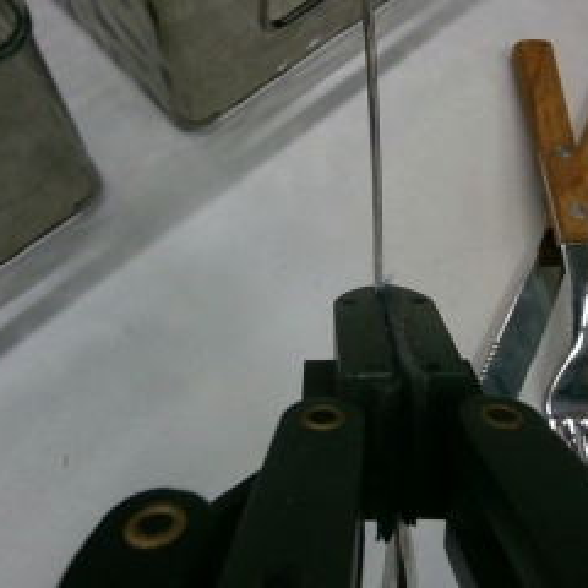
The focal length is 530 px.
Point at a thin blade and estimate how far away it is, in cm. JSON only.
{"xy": [518, 339], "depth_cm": 19.4}
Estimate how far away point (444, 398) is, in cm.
7.5
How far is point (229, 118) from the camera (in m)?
0.202
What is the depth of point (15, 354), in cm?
16.7
